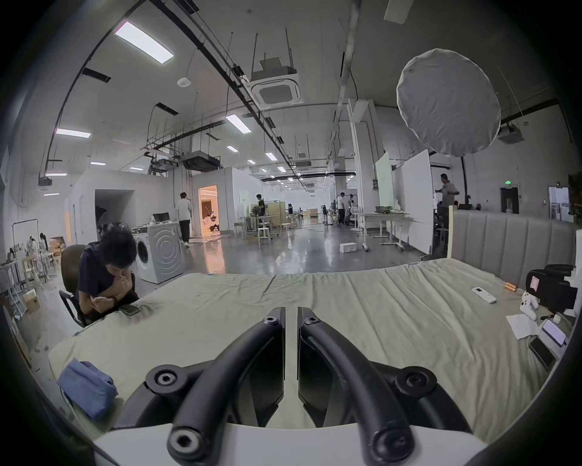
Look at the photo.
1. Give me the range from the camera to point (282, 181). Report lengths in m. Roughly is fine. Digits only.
7.5
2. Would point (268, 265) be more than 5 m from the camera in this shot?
no
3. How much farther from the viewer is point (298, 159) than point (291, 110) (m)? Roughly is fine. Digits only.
2.5
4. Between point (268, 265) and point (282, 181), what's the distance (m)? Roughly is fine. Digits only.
5.3
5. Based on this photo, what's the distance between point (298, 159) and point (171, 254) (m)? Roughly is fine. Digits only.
7.4
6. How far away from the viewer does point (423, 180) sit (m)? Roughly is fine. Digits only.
2.3
